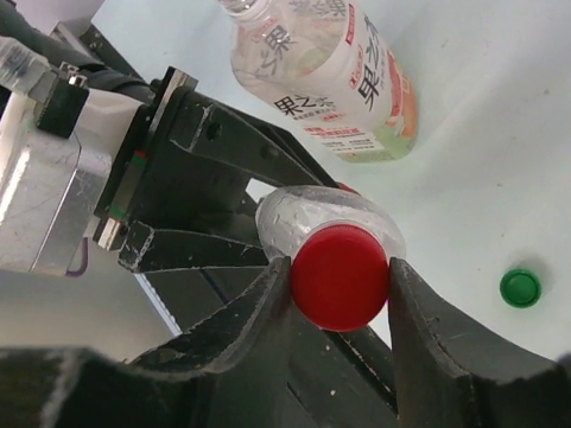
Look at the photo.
[request] Would swinging the camera left bring the green cap near (520, 285) closer to the middle of the image?
[reply] no
[request] Which way, right or left, should you tell someone standing behind the camera and facing the same way to turn so the green cap near (520, 285) is straight ahead?
[reply] right
